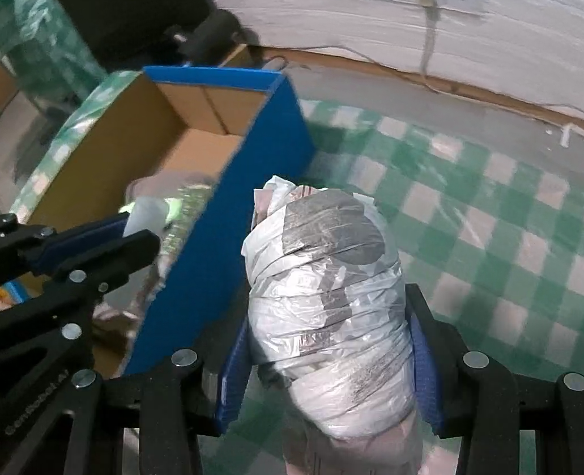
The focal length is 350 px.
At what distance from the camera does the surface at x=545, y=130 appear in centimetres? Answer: 69.3
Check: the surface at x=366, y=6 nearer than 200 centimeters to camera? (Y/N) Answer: Y
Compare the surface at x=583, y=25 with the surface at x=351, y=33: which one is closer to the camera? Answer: surface at x=583, y=25
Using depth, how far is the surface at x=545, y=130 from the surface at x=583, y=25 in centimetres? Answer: 31.2
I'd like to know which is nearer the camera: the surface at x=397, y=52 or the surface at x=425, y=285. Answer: surface at x=425, y=285
